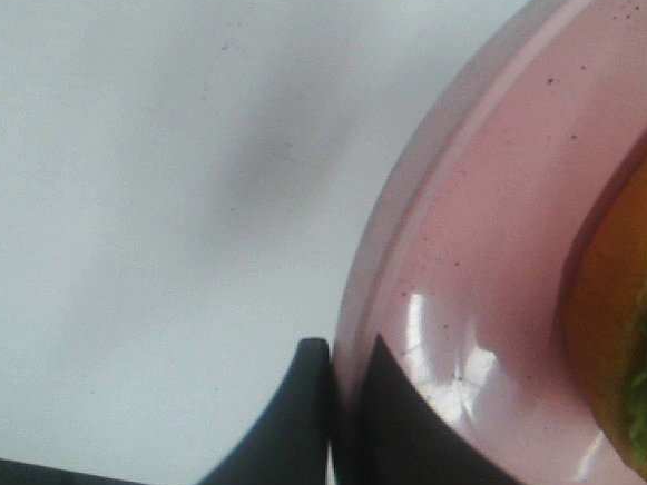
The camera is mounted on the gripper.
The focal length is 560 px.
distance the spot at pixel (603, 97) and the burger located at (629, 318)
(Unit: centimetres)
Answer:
5.0 cm
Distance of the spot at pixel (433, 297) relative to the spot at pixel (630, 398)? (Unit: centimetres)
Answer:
5.3 cm
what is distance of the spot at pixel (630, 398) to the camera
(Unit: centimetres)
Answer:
13.2 cm
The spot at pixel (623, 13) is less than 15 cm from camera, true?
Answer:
yes
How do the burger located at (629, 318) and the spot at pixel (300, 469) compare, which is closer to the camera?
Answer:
the spot at pixel (300, 469)
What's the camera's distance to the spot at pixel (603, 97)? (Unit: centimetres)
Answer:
12.3 cm
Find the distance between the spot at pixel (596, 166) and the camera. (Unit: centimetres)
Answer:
13.0 cm
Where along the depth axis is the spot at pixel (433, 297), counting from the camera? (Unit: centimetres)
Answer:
12.5 cm
